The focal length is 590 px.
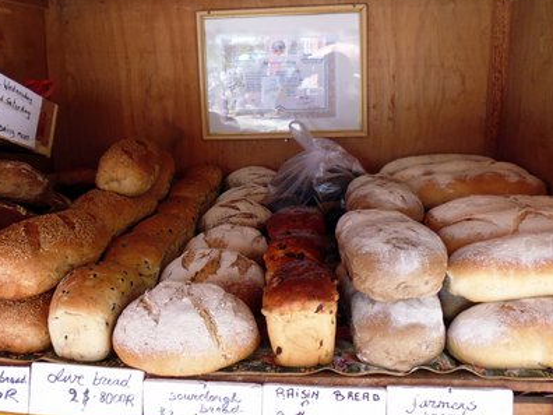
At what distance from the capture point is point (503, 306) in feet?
3.46

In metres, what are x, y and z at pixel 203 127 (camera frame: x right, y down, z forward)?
(-0.26, -0.28, 2.07)

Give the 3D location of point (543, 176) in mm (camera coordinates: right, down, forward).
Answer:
(772, -88, 1714)

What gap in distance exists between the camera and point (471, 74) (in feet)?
6.52

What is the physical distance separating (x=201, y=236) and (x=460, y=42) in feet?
3.63

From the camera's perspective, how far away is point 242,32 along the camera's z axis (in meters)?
1.95

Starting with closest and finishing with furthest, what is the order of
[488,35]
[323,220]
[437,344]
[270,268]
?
[437,344] → [270,268] → [323,220] → [488,35]

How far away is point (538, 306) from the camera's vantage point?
1.04 meters

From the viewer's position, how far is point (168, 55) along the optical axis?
2022mm

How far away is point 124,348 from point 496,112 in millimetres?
1518

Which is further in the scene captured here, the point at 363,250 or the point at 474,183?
the point at 474,183

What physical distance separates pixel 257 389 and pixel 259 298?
0.25 meters

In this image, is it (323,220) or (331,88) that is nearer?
(323,220)

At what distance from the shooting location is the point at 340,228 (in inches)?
51.3

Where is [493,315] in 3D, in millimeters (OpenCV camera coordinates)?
(380, 188, 1034)

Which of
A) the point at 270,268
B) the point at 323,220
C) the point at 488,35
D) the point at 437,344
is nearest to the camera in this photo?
the point at 437,344

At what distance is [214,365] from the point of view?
1006mm

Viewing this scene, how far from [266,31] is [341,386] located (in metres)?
1.30

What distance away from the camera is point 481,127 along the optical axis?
2.03 metres

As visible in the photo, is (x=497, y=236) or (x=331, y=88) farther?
(x=331, y=88)

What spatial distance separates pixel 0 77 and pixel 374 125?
1.18 meters

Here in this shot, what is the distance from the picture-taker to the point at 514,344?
99cm

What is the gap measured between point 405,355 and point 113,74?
4.91 ft
